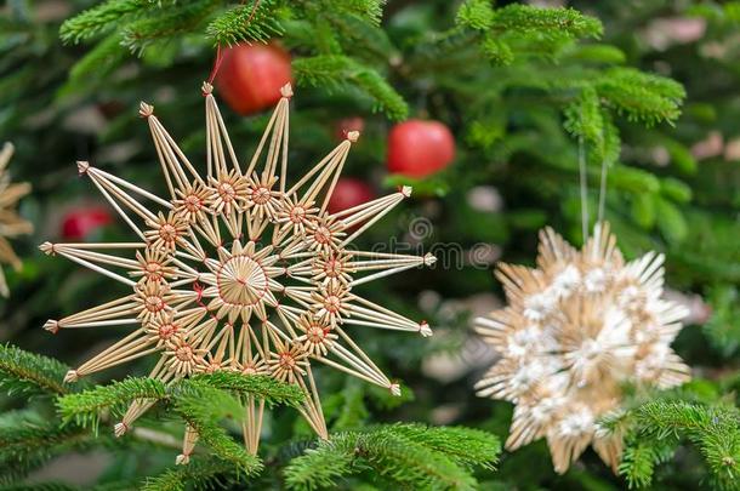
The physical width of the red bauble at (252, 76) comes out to forty-nine millimetres.
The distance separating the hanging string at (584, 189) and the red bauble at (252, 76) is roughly two hundred nineteen millimetres.
